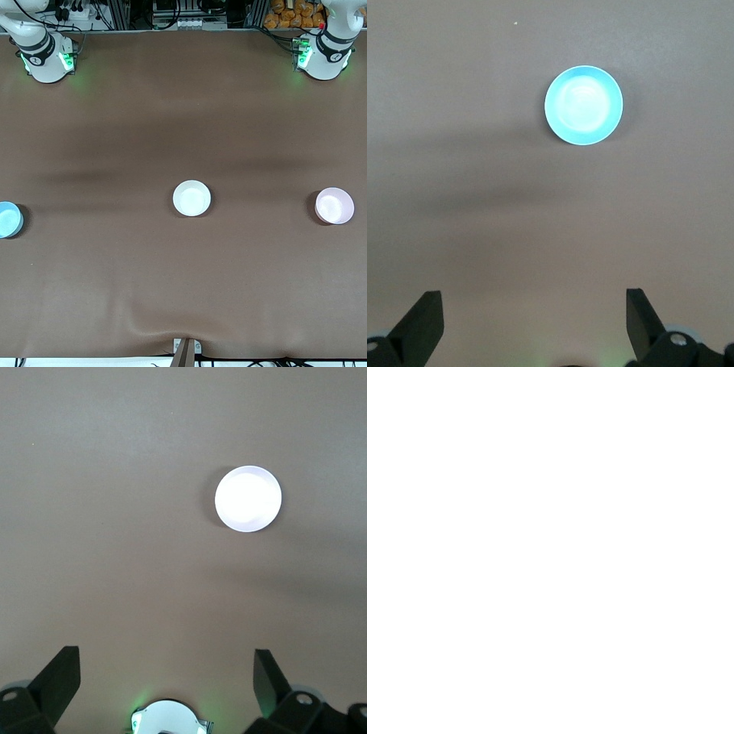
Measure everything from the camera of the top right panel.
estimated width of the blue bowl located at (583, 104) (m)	0.12
